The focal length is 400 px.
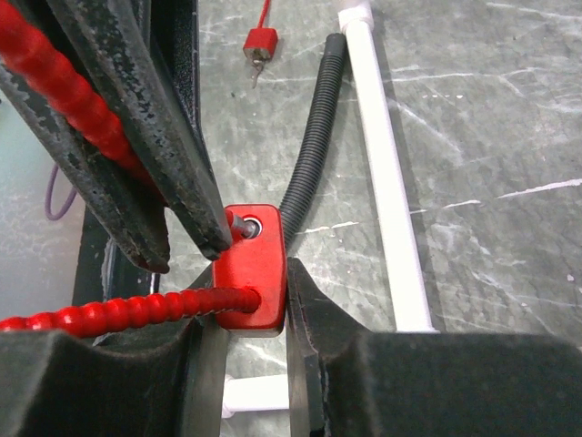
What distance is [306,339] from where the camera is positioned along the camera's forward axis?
75 millimetres

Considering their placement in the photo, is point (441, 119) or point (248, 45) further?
point (248, 45)

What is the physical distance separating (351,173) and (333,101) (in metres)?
0.076

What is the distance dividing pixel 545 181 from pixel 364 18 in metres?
0.225

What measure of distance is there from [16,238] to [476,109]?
58.9cm

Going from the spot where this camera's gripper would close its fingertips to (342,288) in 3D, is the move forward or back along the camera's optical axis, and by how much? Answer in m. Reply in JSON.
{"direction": "forward", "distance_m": 0.193}

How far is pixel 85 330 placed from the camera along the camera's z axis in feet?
0.204

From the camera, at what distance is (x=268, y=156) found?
417mm

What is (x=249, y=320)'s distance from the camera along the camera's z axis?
0.350 feet

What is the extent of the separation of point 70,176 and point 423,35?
410 mm

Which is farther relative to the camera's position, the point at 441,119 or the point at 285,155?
the point at 285,155

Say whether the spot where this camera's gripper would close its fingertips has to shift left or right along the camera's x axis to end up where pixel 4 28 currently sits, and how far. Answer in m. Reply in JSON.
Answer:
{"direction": "left", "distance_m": 0.023}

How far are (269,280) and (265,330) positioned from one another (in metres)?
0.014

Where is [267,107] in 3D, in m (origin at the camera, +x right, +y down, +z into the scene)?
(-0.026, -0.123, 0.439)

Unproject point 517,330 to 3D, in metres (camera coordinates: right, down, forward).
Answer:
(0.160, 0.079, 0.285)

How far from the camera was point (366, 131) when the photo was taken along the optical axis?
0.355 m

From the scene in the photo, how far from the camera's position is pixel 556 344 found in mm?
34

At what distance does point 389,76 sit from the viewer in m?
0.392

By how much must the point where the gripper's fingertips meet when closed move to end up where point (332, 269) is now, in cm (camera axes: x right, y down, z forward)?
(4.8, 2.7, 20.1)

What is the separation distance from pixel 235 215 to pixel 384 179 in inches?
9.47

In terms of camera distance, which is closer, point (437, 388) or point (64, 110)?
point (437, 388)

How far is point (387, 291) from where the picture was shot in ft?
1.072

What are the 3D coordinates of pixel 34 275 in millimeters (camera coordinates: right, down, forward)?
(-333, 74, 494)

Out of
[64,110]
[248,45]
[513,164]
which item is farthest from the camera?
[248,45]

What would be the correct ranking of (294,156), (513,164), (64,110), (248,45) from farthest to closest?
(248,45), (294,156), (513,164), (64,110)

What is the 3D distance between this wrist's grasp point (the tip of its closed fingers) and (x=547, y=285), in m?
0.241

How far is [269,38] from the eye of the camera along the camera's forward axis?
44.8cm
